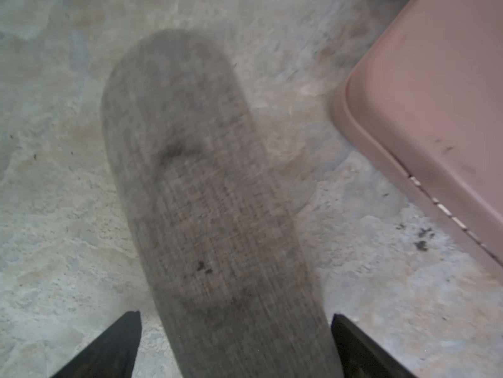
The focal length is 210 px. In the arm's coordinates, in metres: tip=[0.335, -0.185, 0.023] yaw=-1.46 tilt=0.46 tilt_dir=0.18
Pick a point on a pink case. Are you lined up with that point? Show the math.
Pink case: at (464, 114)
Going straight down, the gripper lands at: (236, 302)
Error right in the picture: about 0.081 m
Error up in the picture: about 0.078 m
Picture right, in the arm's axes = (cos(yaw), sin(yaw)) = (cos(-1.46), sin(-1.46)) = (0.111, -0.994)
Picture up, in the arm's axes = (-sin(yaw), cos(yaw)) = (0.994, 0.111)
Move = error right * picture right + error up * picture up = 0.081 * (0.111, -0.994) + 0.078 * (0.994, 0.111) = (0.087, -0.072) m
Goal = tip + move = (0.335, -0.185) + (0.087, -0.072) = (0.422, -0.257) m
Distance to move = sqrt(0.087^2 + (-0.072)^2) = 0.113 m
Lined up (within 0.02 m)? 0.113 >= 0.02, so no
